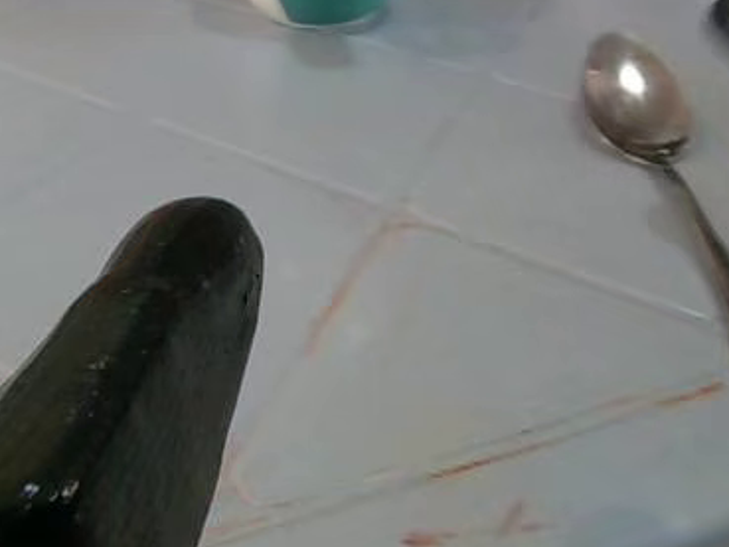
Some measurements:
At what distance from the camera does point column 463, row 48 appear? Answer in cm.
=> 35.3
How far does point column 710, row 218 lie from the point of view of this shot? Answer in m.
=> 0.248
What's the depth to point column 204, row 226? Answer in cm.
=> 9.3
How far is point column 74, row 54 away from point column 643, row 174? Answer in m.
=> 0.236
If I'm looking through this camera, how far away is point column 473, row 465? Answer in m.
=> 0.176
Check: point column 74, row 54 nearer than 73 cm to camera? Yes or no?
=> yes
